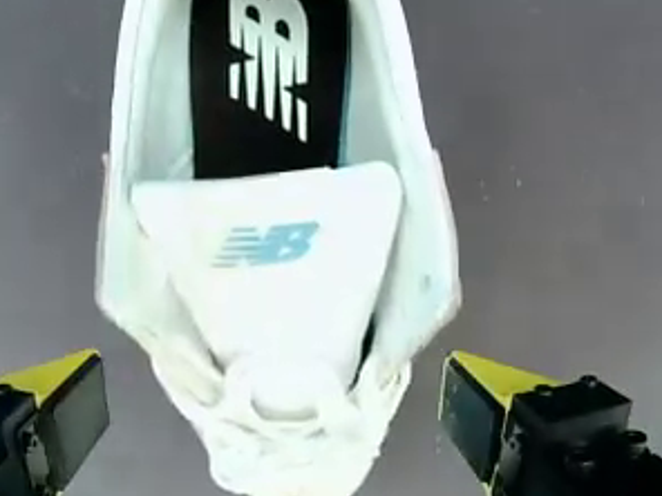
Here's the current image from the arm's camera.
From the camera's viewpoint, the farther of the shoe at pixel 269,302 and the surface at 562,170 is the surface at 562,170.
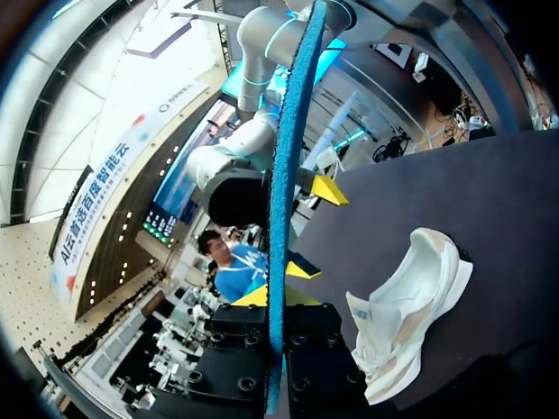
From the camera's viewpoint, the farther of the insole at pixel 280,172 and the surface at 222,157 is the surface at 222,157.
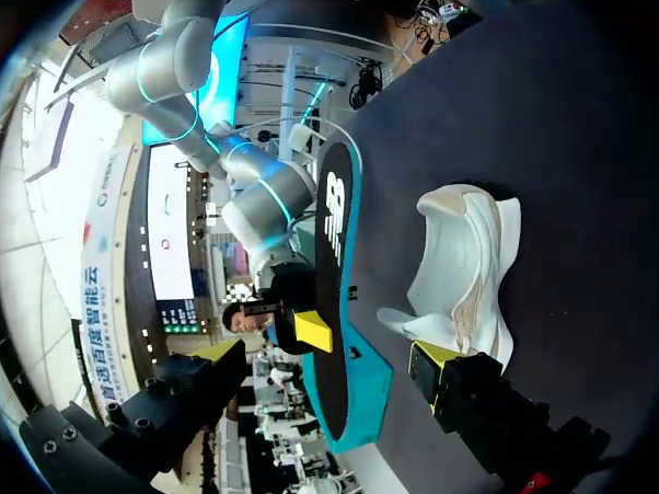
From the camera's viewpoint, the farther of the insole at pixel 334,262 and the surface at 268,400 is the surface at 268,400.
